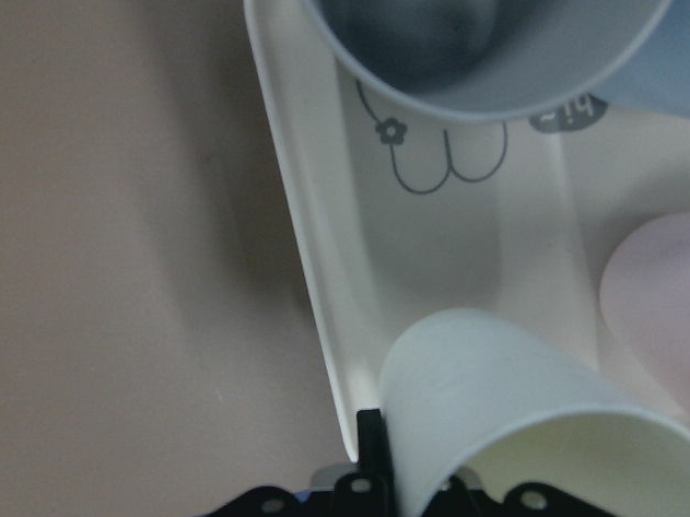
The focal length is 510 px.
For this image, determine the depth of the spot at (152, 350). Use mm. A rough figure will do.
195 mm
The spot at (84, 275) vs the spot at (322, 476), which is nearer the lens?
the spot at (322, 476)
what is distance of the spot at (67, 251) to the camera
Use mm. A rough figure will do.
184 mm
Check whether the spot at (442, 441) lies at a greater depth than the spot at (629, 187). (yes/no)
no
